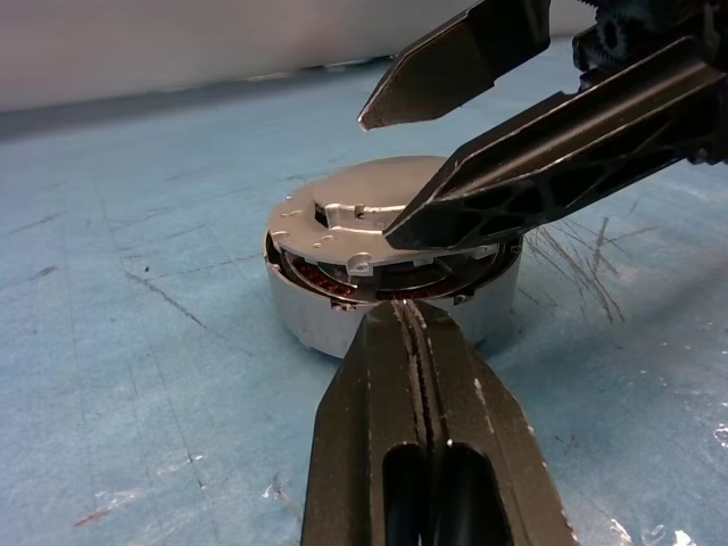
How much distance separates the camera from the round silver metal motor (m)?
0.133 m
